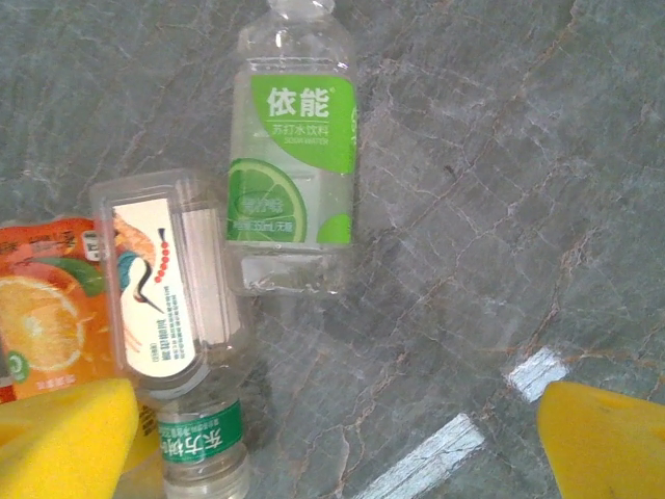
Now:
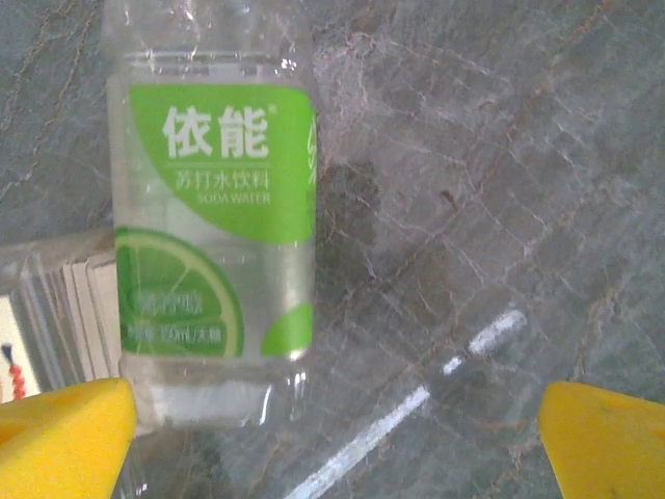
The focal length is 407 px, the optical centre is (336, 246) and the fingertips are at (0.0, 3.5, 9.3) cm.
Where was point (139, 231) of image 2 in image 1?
[248, 160]
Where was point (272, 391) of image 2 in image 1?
[323, 270]
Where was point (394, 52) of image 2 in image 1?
[412, 71]
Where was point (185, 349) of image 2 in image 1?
[268, 237]
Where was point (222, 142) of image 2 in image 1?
[302, 108]
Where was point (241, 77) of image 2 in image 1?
[314, 71]
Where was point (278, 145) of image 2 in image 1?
[334, 111]
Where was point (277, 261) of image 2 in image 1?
[330, 182]
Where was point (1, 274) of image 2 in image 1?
[164, 184]
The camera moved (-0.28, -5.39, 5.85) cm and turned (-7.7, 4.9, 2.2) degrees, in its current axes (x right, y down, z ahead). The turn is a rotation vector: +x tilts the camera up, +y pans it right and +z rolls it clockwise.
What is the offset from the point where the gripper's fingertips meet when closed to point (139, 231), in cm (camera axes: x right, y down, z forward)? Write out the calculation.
In image 1: (248, 160)
Lens distortion: small
Without the rotation = (248, 160) rotated by (7.7, -4.9, -2.2) degrees = (202, 102)
Parallax in y = 102 − 231 = -129 px
Pixels from centre = 102 − 246 = -144 px
Depth = (focal length × move down − pixels from centre × move ahead) / parallax = (407 × (-5.39) − (-144) × 5.85) / (-129) = (-2193.73 − (-842.4)) / (-129) = -1351.33 / (-129) = 10.5 cm
Right of the camera = (x − centre x) × depth / focal length = (139 − 336) × 10.5 / 407 = -5.1 cm
Down from the camera = (y − centre y) × depth / focal length = (231 − 246) × 10.5 / 407 = -0.4 cm
From the fingertips = (right, down, depth) − fingertips = (-5.1, -0.4, 10.5) − (0.0, 3.5, 9.3) = (-5.1, -3.9, 1.2) cm
Is that point where the fingertips would close? no
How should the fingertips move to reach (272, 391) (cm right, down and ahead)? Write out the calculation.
In image 1: (323, 270)
Lens distortion: small
Without the rotation = (323, 270) rotated by (7.7, -4.9, -2.2) degrees = (288, 216)
Parallax in y = 216 − 391 = -175 px
Pixels from centre = 216 − 246 = -30 px
Depth = (focal length × move down − pixels from centre × move ahead) / parallax = (407 × (-5.39) − (-30) × 5.85) / (-175) = (-2193.73 − (-175.5)) / (-175) = -2018.23 / (-175) = 11.5 cm
Right of the camera = (x − centre x) × depth / focal length = (272 − 336) × 11.5 / 407 = -1.8 cm
Down from the camera = (y − centre y) × depth / focal length = (391 − 246) × 11.5 / 407 = 4.1 cm
From the fingertips = (right, down, depth) − fingertips = (-1.8, 4.1, 11.5) − (0.0, 3.5, 9.3) = (-1.8, 0.6, 2.2) cm
Is that point where the fingertips would close? no
